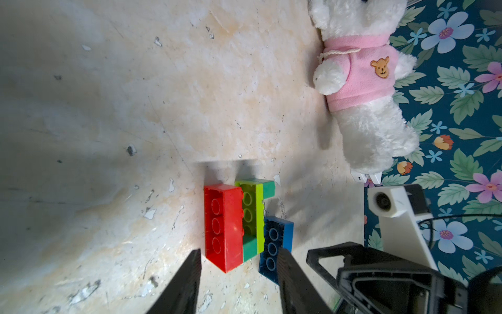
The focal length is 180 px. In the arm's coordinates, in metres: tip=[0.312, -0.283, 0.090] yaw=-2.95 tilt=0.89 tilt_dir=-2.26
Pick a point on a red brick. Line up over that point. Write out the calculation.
Red brick: at (223, 225)
Going straight down, the gripper lands at: (181, 225)
Error right in the image ~ 0.022 m
Error up in the image ~ 0.002 m
Image right, in the arm's axes = (cos(yaw), sin(yaw)) = (cos(-2.95), sin(-2.95)) = (-0.982, -0.190)
Image up, in the arm's axes = (-sin(yaw), cos(yaw)) = (0.190, -0.982)
Move = error right * image right + error up * image up = 0.022 * (-0.982, -0.190) + 0.002 * (0.190, -0.982) = (-0.021, -0.006) m
Target = tip + move = (0.312, -0.283) + (-0.021, -0.006) = (0.291, -0.289) m
Length of the move = sqrt((-0.021)**2 + (-0.006)**2) = 0.022 m
Lined up before moving (within 0.02 m)? 0.022 >= 0.02, so no
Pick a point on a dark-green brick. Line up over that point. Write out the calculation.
Dark-green brick: at (249, 245)
Going straight down, the gripper lands at: (181, 225)
Error right in the image ~ 0.052 m
Error up in the image ~ -0.022 m
Image right, in the arm's axes = (cos(yaw), sin(yaw)) = (cos(-2.95), sin(-2.95)) = (-0.982, -0.190)
Image up, in the arm's axes = (-sin(yaw), cos(yaw)) = (0.190, -0.982)
Move = error right * image right + error up * image up = 0.052 * (-0.982, -0.190) + (-0.022) * (0.190, -0.982) = (-0.055, 0.012) m
Target = tip + move = (0.312, -0.283) + (-0.055, 0.012) = (0.257, -0.271) m
Length of the move = sqrt((-0.055)**2 + 0.012**2) = 0.056 m
Lined up before moving (within 0.02 m)? 0.056 >= 0.02, so no
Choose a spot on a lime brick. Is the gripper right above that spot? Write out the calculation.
Lime brick: at (253, 211)
Going straight down, the gripper lands at: (181, 225)
Error right in the image ~ 0.060 m
Error up in the image ~ 0.005 m
Image right, in the arm's axes = (cos(yaw), sin(yaw)) = (cos(-2.95), sin(-2.95)) = (-0.982, -0.190)
Image up, in the arm's axes = (-sin(yaw), cos(yaw)) = (0.190, -0.982)
Move = error right * image right + error up * image up = 0.060 * (-0.982, -0.190) + 0.005 * (0.190, -0.982) = (-0.058, -0.016) m
Target = tip + move = (0.312, -0.283) + (-0.058, -0.016) = (0.254, -0.299) m
Length of the move = sqrt((-0.058)**2 + (-0.016)**2) = 0.060 m
Lined up (within 0.02 m)? 0.060 >= 0.02, so no
